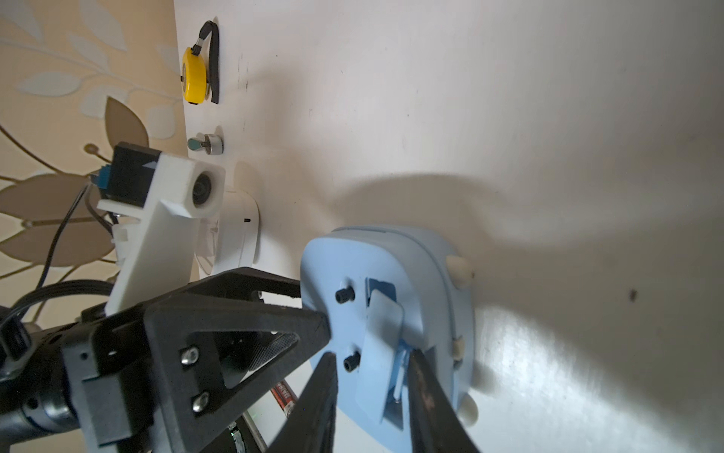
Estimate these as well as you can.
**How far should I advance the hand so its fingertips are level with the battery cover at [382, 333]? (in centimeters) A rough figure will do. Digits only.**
1

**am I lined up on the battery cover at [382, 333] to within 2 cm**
yes

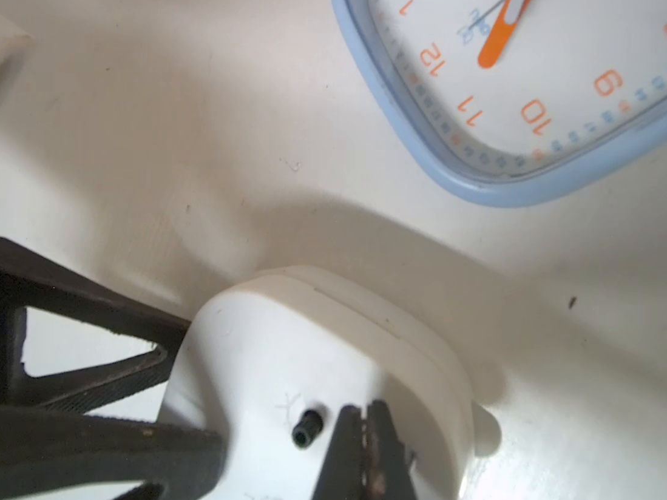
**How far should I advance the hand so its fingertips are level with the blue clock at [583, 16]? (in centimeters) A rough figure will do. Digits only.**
4

